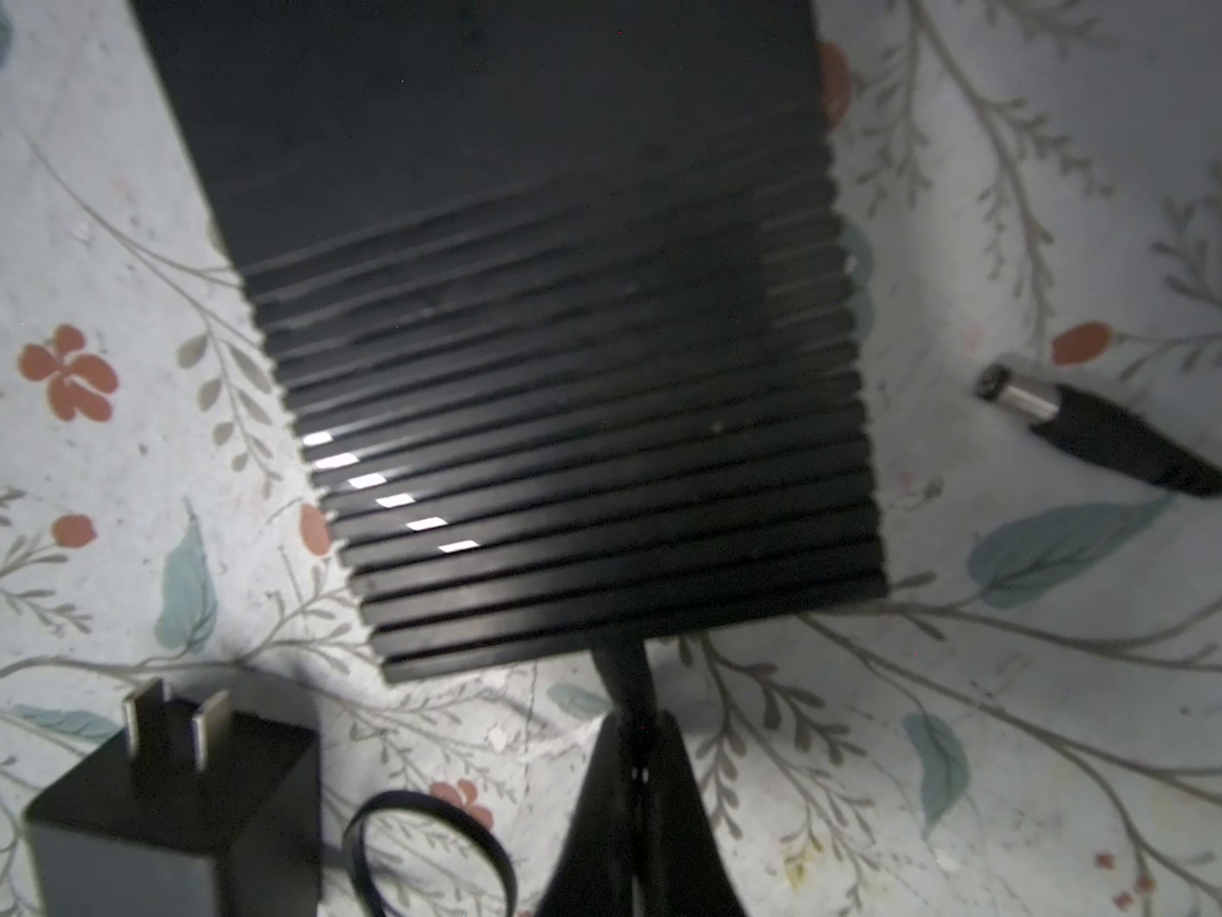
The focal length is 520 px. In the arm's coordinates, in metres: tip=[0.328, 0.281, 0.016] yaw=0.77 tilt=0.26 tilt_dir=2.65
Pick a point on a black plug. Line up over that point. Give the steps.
Black plug: pixel (176, 826)
Going straight down, the gripper lands at: (638, 719)
Gap right in the image ≈ -0.076 m
Gap up in the image ≈ -0.006 m
Image right, in the arm's axes = (cos(yaw), sin(yaw)) = (cos(0.77), sin(0.77)) = (0.718, 0.696)
Image up, in the arm's axes = (-sin(yaw), cos(yaw)) = (-0.696, 0.718)
Move = gap right × image right + gap up × image up = -0.076 × (0.718, 0.696) + (-0.006) × (-0.696, 0.718) = (-0.050, -0.057) m
New position = tip + move = (0.328, 0.281) + (-0.050, -0.057) = (0.278, 0.224) m
Distance to move = √((-0.050)² + (-0.057)²) = 0.076 m
Already lined up (within 0.02 m)? 0.076 ≥ 0.02, so no
